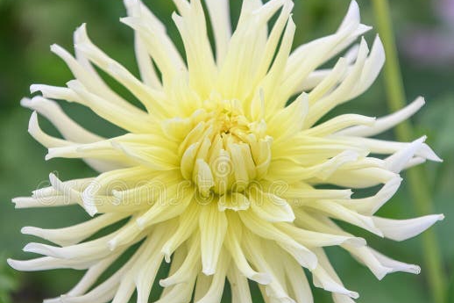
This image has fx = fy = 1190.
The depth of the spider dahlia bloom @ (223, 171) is 39 cm.
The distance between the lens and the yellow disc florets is 39 cm.
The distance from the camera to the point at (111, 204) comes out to 38 cm.
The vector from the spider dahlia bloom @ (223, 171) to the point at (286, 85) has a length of 4 cm.
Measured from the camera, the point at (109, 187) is 39 cm away.
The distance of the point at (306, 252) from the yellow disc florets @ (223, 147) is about 5 cm.
